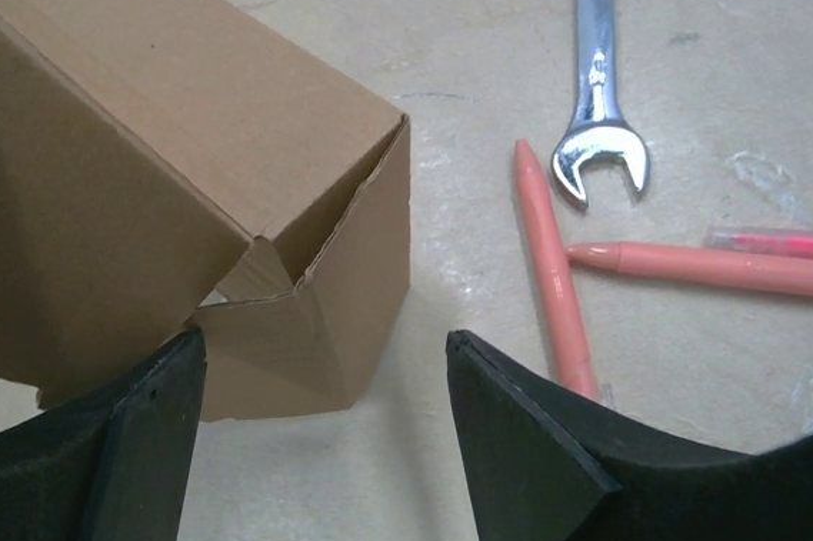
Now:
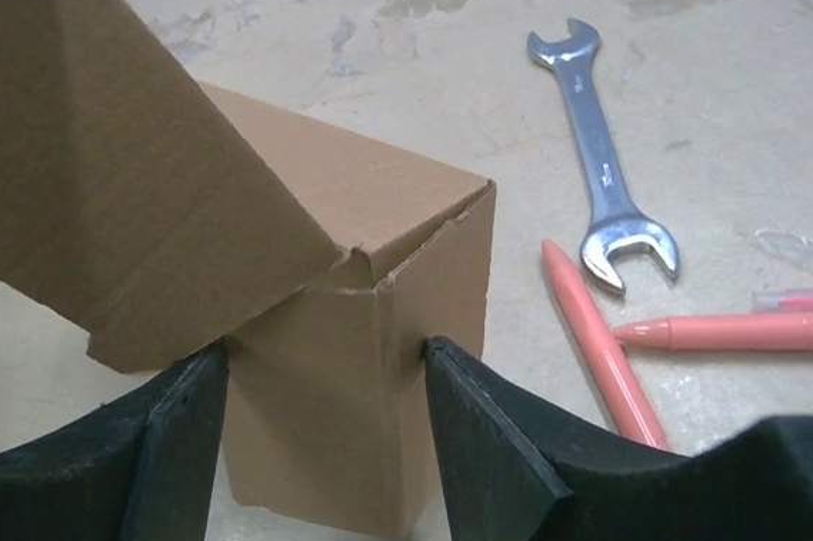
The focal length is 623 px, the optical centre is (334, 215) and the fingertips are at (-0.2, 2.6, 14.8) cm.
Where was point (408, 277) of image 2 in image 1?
[324, 265]
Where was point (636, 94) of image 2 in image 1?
out of view
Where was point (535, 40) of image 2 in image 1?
out of view
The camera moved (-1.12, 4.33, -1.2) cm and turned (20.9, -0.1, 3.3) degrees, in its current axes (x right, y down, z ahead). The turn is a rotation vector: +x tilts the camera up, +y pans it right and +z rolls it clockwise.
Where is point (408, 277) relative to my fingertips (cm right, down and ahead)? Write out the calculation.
Same point in image 1: (324, 265)
Lens distortion: small
Without the rotation = (324, 265) rotated by (-20.9, 0.1, -3.3) degrees = (334, 512)
Shift in y = 512 - 277 = 235 px
Pixels from centre = 512 - 215 = 297 px
Depth = (focal length × move down - pixels from centre × move ahead) / shift = (623 × 4.33 - 297 × (-1.2)) / 235 = (2697.59 - (-356.4)) / 235 = 3053.99 / 235 = 13.0 cm
Right of the camera = (x - centre x) × depth / focal length = (408 - 334) × 13.0 / 623 = 1.5 cm
Down from the camera = (y - centre y) × depth / focal length = (277 - 215) × 13.0 / 623 = 1.3 cm
Offset = (right, down, depth) - fingertips = (1.5, 1.3, 13.0) - (-0.2, 2.6, 14.8) = (1.7, -1.3, -1.8) cm
Between the fingers? no
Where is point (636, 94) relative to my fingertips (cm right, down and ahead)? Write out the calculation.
Same point in image 1: out of view, so can't triangulate
Depth by eye ≈ 28.8 cm
Right of the camera = (x - centre x) × depth / focal length = (636 - 334) × 28.8 / 623 = 14.0 cm
Down from the camera = (y - centre y) × depth / focal length = (94 - 215) × 28.8 / 623 = -5.6 cm
Offset = (right, down, depth) - fingertips = (14.0, -5.6, 28.8) - (-0.2, 2.6, 14.8) = (14.2, -8.2, 14.0) cm
Between the fingers? no
